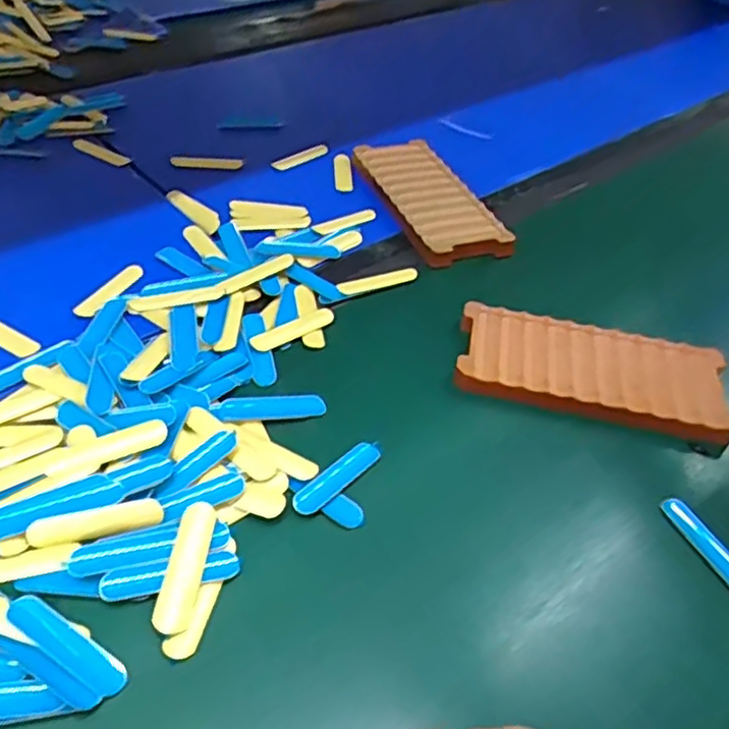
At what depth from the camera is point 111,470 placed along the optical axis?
1.138 feet

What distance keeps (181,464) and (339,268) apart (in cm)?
22.0

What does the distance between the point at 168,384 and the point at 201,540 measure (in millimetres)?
106

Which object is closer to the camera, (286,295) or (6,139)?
(286,295)

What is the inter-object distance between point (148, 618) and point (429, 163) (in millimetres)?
461

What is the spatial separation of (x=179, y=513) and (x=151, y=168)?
0.372 meters

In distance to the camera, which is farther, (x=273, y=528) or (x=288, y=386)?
(x=288, y=386)

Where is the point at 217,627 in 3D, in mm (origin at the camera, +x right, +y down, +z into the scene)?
(-68, 121, 309)

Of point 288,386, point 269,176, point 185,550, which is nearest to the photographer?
point 185,550

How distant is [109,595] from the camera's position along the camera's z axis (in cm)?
30.7

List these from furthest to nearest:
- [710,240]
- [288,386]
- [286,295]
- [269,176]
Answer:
[710,240], [269,176], [286,295], [288,386]

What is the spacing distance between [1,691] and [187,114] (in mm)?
560

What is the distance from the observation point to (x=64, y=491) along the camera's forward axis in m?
0.338

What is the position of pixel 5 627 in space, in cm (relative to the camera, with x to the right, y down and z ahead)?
(-15.6, 11.4, 29.1)

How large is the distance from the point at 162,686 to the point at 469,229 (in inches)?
15.47

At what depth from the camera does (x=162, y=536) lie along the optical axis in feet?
1.073

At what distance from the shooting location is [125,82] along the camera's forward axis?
710mm

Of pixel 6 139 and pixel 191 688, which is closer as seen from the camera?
pixel 191 688

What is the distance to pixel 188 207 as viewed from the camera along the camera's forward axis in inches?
21.74

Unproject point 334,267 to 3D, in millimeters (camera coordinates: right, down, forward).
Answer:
(-23, -75, 515)

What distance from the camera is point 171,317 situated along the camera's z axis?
1.446 feet

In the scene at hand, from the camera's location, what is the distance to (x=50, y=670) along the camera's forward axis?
0.920 ft

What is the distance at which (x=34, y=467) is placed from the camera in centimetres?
34.7
